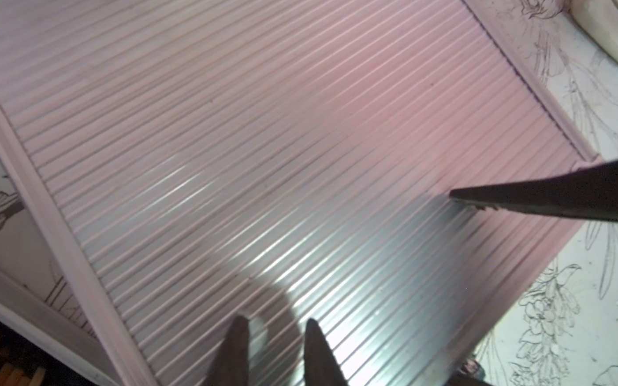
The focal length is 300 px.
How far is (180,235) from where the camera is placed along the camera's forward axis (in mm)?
99

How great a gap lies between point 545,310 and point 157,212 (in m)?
0.236

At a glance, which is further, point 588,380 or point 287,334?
point 588,380

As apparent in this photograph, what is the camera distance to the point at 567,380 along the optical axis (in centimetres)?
20.6

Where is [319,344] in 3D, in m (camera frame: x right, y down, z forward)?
(0.002, 0.039, 0.087)

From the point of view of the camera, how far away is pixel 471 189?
123mm

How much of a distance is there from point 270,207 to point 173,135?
4.3 cm

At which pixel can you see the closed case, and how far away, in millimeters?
(257, 113), 112 millimeters

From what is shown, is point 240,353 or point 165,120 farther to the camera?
point 165,120

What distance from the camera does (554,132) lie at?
14.7cm

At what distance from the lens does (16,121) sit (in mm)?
88

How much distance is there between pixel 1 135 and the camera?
87 mm

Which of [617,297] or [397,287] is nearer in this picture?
[397,287]

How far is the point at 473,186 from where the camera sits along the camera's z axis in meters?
0.124

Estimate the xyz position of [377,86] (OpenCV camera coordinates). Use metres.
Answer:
(0.028, -0.043, 0.127)

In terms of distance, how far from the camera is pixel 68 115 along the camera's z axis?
0.094 m

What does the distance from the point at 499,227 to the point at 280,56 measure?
0.114m

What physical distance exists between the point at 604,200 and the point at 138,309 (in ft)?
0.444
